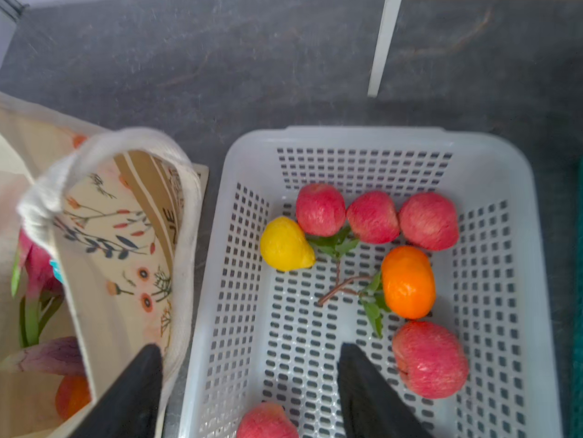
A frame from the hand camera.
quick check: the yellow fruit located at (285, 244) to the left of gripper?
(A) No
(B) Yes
(A)
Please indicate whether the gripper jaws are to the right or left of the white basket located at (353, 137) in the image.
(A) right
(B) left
(B)
